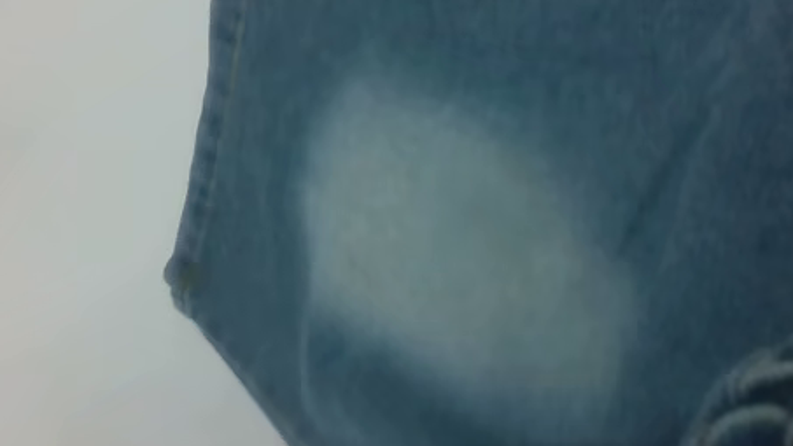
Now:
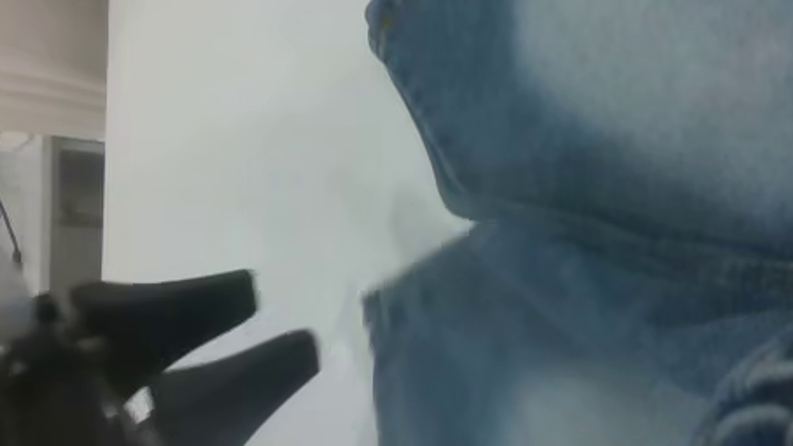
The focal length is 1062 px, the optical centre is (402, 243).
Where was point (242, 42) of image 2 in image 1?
[28, 213]
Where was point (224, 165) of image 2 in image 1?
[23, 336]
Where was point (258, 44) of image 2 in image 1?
[43, 213]
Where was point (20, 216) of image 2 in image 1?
out of view
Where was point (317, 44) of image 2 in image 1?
[100, 210]
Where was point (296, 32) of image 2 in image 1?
[79, 199]
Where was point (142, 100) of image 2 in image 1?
out of view
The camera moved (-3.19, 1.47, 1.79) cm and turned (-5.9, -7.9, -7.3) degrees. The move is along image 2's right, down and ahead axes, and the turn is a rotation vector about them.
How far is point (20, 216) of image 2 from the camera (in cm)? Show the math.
In image 1: out of view, so can't triangulate
Depth: about 183.5 cm
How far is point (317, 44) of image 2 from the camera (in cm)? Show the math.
In image 1: (100, 210)
Lens distortion: small
With the camera's turn undone = (100, 210) rotated by (5.9, 7.9, 7.3) degrees = (264, 74)
Disparity in x = 264 - 317 = -53 px
Pixels from centre = 264 - 402 = -138 px
Depth = (focal length * move right - pixels from centre * move ahead) / disparity = (1062 * (-3.19) - (-138) * 1.79) / (-53) = (-3387.78 - (-247.02)) / (-53) = -3140.76 / (-53) = 59.3 cm
